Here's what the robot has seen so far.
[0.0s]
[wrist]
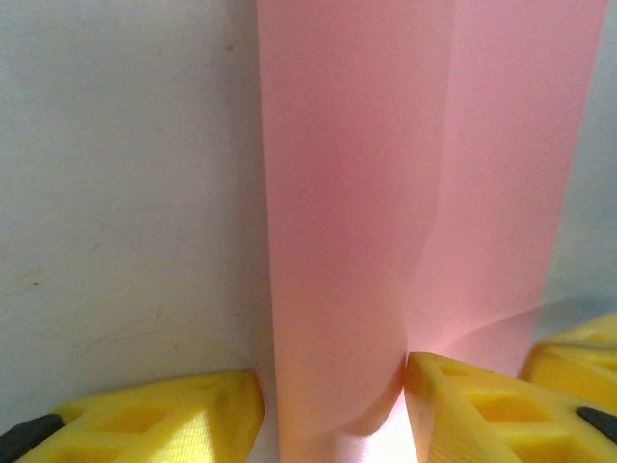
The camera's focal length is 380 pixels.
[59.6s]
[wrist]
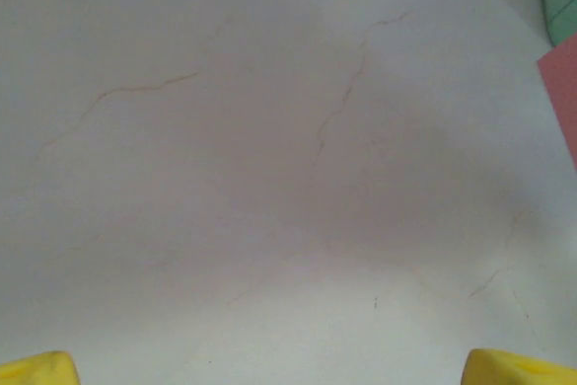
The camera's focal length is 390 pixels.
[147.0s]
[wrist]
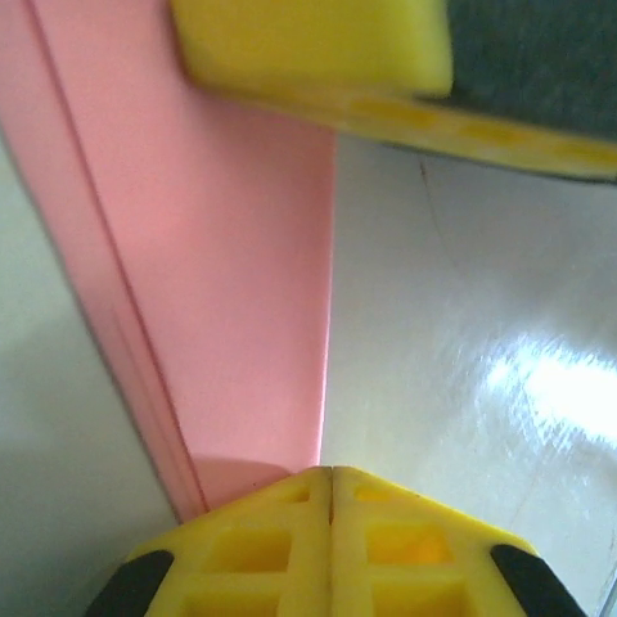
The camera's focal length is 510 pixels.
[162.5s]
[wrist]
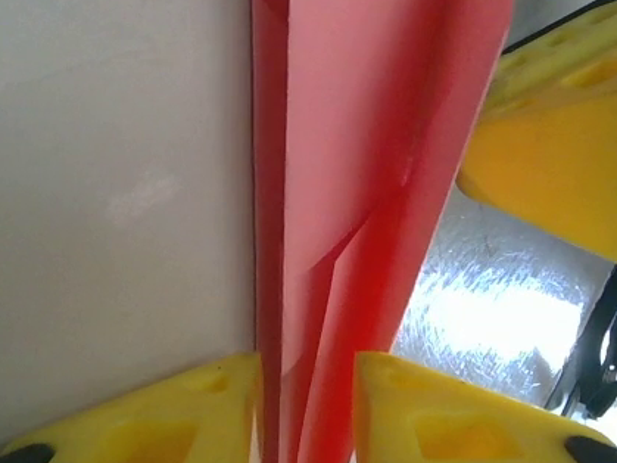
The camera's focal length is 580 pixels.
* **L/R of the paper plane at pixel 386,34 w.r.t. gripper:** right
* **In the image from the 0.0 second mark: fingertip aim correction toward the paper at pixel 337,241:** right: 0.2 in, up: 1.4 in
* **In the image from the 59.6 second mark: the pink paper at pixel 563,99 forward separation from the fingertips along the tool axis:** 6.4 in
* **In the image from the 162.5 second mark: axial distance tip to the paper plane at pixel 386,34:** 1.5 in
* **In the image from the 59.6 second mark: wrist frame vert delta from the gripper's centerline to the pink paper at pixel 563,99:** up: 1.7 in
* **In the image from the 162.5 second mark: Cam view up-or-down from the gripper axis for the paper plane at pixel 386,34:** up
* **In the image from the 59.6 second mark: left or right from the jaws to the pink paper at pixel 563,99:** right
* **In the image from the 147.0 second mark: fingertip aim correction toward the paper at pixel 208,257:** left: 0.7 in, up: 1.8 in
